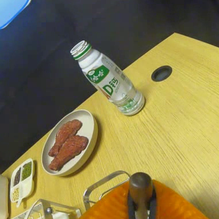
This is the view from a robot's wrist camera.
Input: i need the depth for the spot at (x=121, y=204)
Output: 10.6 centimetres
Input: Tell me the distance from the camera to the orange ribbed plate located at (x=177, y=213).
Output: 9.0 centimetres
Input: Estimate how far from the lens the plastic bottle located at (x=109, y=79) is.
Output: 34.3 centimetres
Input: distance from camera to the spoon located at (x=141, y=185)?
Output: 10.4 centimetres
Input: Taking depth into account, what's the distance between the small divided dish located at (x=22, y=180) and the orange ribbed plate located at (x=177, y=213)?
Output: 56.3 centimetres
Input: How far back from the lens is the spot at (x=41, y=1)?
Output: 44.1 centimetres
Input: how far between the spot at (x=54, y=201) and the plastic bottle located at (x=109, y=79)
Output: 34.0 centimetres
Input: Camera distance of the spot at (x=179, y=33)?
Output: 57.1 centimetres
